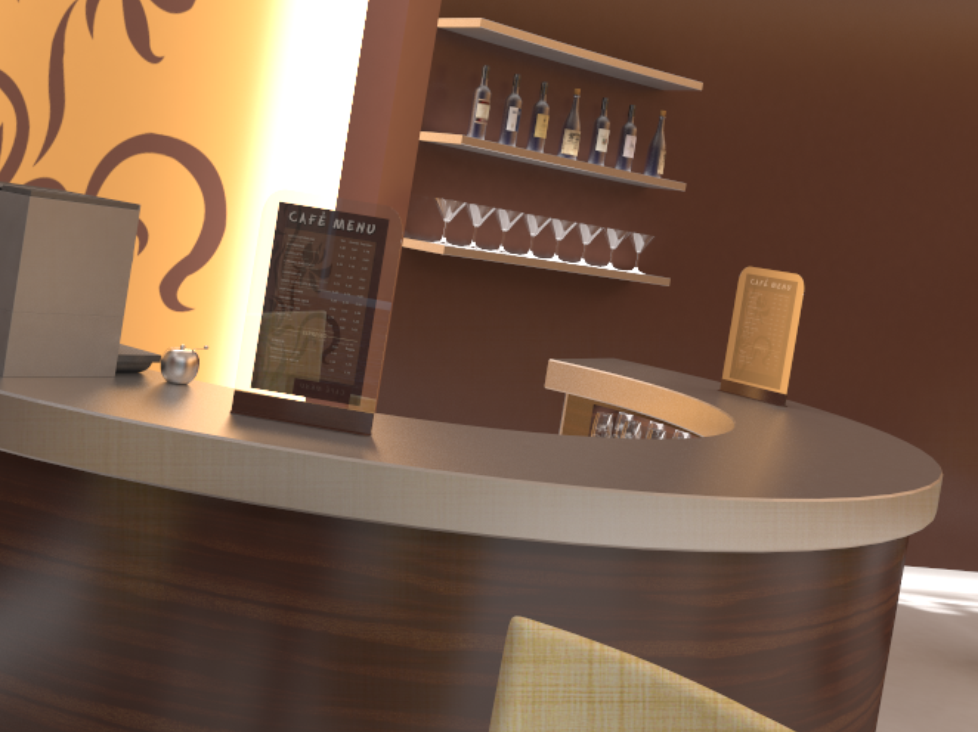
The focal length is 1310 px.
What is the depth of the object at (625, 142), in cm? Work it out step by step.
Opposite edges: (634, 105), (623, 170)
Real size ≈ 28.3 cm
Apparent size = √((634 − 623)² + (170 − 105)²) = 66 px
Distance from the camera = focal length × real size / apparent size = 1310 × 28.3 / 66 = 561.7 cm
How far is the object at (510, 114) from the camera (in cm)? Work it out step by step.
Opposite edges: (518, 75), (506, 145)
Real size ≈ 28.5 cm
Apparent size = √((518 − 506)² + (145 − 75)²) = 71 px
Distance from the camera = focal length × real size / apparent size = 1310 × 28.5 / 71 = 525.8 cm
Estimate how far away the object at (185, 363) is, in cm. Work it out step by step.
Opposite edges: (160, 365), (199, 365)
Real size ≈ 7.9 cm
Apparent size = 199 − 160 = 39 px
Distance from the camera = focal length × real size / apparent size = 1310 × 7.9 / 39 = 265.4 cm
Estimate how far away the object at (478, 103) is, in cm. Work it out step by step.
Opposite edges: (487, 65), (475, 138)
Real size ≈ 29.0 cm
Apparent size = √((487 − 475)² + (138 − 65)²) = 74 px
Distance from the camera = focal length × real size / apparent size = 1310 × 29.0 / 74 = 513.4 cm
